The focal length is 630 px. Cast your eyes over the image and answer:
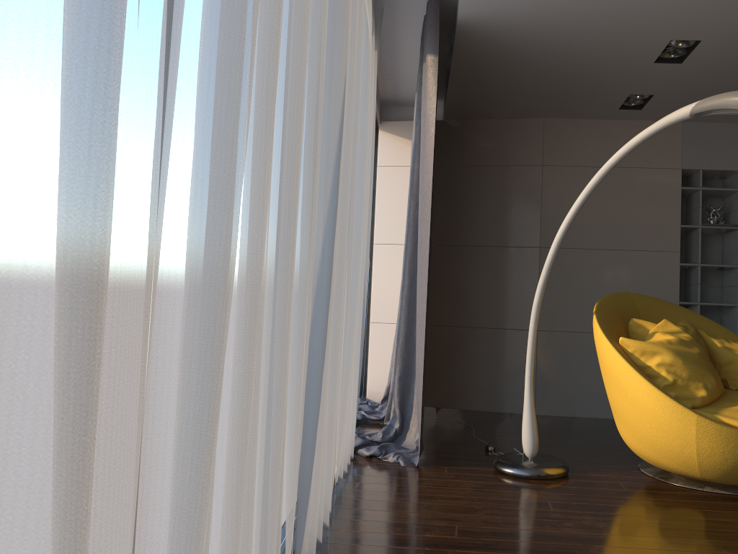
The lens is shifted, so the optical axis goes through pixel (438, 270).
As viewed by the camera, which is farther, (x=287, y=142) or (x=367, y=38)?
(x=367, y=38)

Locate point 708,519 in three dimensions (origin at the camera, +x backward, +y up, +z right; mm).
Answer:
(-2720, -1068, 1158)

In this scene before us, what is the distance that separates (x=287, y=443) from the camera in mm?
1566

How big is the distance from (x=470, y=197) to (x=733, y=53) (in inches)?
90.8

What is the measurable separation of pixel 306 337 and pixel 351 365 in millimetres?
1429

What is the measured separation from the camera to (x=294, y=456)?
158 centimetres

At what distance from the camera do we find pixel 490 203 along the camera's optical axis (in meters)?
5.44

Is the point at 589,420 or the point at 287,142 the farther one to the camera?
the point at 589,420

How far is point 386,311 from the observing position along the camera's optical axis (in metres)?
5.57

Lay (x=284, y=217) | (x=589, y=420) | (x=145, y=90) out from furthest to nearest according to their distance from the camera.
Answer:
(x=589, y=420), (x=284, y=217), (x=145, y=90)

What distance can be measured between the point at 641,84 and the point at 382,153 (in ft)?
7.50

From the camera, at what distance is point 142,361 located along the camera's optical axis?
688 mm

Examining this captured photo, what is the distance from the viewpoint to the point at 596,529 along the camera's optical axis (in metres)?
2.53

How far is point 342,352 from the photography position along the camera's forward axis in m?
2.67

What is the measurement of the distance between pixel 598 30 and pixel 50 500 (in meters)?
3.77

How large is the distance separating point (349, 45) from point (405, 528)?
1.82 m

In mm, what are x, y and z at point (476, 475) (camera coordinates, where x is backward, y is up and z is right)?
(-3275, -1058, 191)

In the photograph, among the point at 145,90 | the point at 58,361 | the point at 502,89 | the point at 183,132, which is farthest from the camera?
the point at 502,89

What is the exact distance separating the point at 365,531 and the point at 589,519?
3.10 feet

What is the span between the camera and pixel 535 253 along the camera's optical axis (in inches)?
210

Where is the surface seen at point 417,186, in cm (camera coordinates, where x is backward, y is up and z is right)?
(-389, 52, -13)

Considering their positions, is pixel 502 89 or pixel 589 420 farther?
pixel 589 420

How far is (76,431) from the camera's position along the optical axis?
494 millimetres
